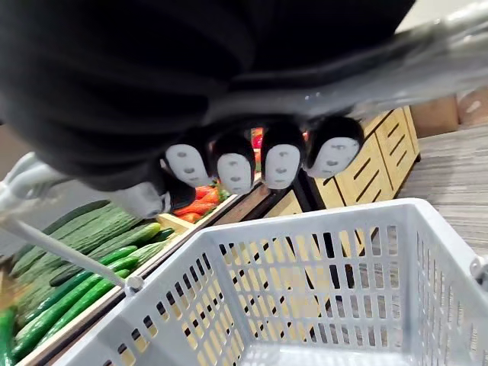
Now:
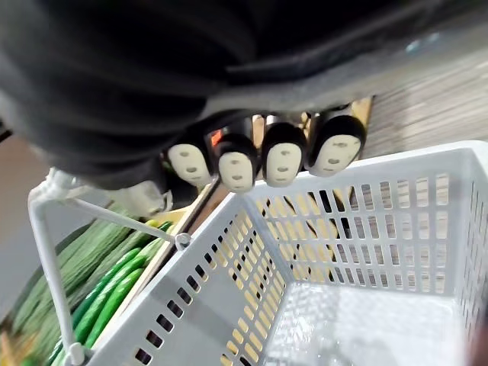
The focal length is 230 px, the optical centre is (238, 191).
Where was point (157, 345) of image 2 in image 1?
out of view
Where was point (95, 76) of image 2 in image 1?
on the gripper
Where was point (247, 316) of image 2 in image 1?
out of view
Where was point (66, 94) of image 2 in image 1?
on the gripper
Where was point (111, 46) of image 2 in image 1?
on the gripper
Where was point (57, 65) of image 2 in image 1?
on the gripper
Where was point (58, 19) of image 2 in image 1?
on the gripper
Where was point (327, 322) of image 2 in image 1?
out of view
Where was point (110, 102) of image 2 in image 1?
on the gripper
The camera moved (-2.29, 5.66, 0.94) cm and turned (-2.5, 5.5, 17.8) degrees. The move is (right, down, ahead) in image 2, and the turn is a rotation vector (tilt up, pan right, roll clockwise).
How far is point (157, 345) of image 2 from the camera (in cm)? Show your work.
Match in image 1: out of view, so can't triangulate
Depth by eye ≈ 20.1 cm
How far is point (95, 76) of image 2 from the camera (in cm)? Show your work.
Match in image 1: it moves with the camera, so can't triangulate
Depth by eye ≈ 4.8 cm
